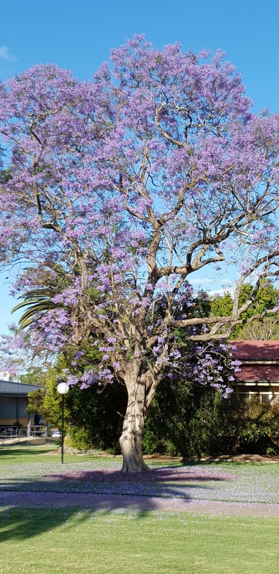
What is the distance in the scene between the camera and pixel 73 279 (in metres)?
18.6

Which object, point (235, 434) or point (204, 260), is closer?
point (204, 260)

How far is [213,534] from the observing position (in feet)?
29.7

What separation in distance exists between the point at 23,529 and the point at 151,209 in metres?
10.7

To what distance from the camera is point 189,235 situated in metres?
18.3

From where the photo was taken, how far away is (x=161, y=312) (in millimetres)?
20138

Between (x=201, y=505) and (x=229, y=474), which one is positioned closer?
(x=201, y=505)

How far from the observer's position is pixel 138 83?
61.9 feet

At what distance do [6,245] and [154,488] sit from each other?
711cm

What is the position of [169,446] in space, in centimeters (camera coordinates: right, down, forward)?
(111, 583, 2565)

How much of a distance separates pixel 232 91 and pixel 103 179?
13.6 ft

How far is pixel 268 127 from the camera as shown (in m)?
17.5

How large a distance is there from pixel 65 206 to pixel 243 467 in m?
9.53

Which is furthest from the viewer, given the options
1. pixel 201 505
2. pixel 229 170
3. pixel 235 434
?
pixel 235 434

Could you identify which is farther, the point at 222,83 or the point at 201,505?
the point at 222,83

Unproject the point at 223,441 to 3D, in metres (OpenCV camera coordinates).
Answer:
(3.09, 5.67, 25.66)

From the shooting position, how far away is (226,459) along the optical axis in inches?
977

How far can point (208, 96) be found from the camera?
18170 millimetres

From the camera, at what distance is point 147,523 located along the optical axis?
1006cm

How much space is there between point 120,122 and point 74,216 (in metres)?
2.77

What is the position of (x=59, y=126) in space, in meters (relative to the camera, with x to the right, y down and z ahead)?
(-2.01, -4.07, 17.89)

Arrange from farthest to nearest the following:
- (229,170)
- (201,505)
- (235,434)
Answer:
(235,434) > (229,170) > (201,505)

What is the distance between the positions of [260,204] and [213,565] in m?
12.0
